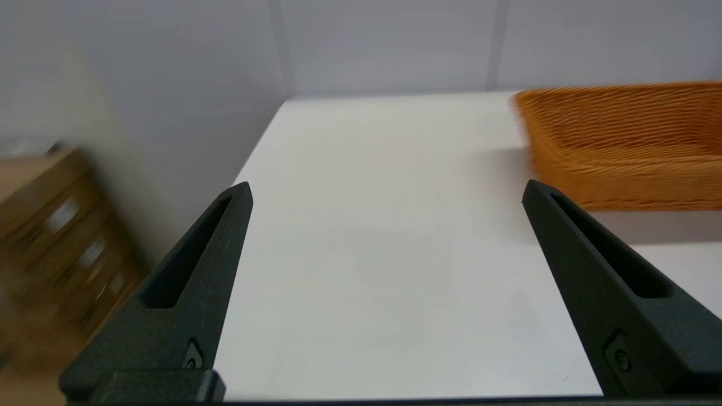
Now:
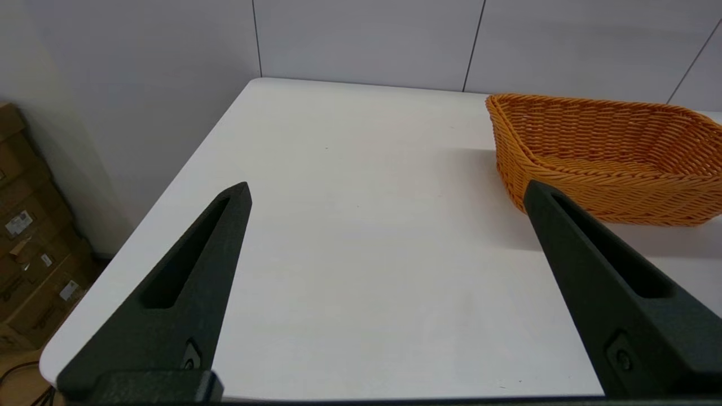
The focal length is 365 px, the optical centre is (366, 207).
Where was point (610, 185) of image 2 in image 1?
[650, 173]
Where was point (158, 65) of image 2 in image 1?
[197, 99]
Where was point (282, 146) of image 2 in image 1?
[315, 164]
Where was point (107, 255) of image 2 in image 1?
hidden
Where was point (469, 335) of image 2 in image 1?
[510, 338]
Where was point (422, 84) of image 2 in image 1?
[446, 89]
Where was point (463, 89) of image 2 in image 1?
[490, 87]
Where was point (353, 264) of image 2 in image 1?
[391, 273]
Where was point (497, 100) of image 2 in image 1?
[522, 98]
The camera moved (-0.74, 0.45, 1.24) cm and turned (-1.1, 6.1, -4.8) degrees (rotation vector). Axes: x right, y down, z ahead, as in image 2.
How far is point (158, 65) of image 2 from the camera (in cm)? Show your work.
In image 1: (197, 99)
Lens distortion: small
Without the rotation = (197, 99) rotated by (1.1, -6.1, 4.8) degrees = (157, 69)
Parallax in y = 69 − 65 = 4 px, too small to triangulate
Depth ≈ 70.4 cm
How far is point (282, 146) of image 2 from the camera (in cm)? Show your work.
In image 1: (315, 164)
Lens distortion: small
Without the rotation = (315, 164) rotated by (1.1, -6.1, 4.8) degrees = (279, 150)
Parallax in y = 150 − 146 = 4 px, too small to triangulate
Depth ≈ 51.9 cm
